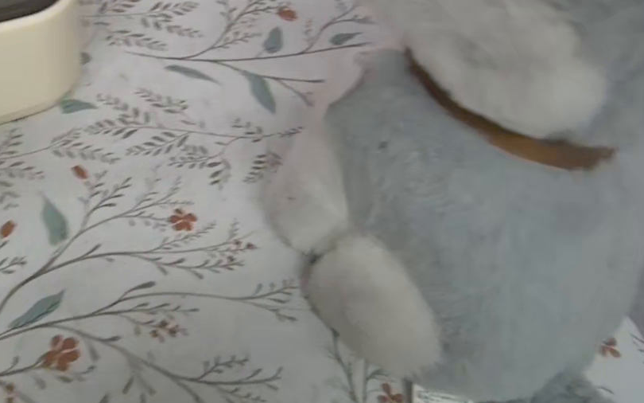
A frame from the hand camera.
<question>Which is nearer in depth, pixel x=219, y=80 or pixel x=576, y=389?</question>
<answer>pixel x=576, y=389</answer>
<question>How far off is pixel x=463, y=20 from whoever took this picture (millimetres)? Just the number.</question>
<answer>177</answer>
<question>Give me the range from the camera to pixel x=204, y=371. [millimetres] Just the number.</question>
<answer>249</answer>
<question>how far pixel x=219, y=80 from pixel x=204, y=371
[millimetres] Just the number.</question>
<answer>185</answer>
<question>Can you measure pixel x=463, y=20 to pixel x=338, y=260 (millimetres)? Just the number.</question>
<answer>121</answer>
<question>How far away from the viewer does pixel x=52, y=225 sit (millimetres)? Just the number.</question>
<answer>254</answer>
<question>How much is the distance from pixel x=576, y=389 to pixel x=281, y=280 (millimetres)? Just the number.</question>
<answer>132</answer>
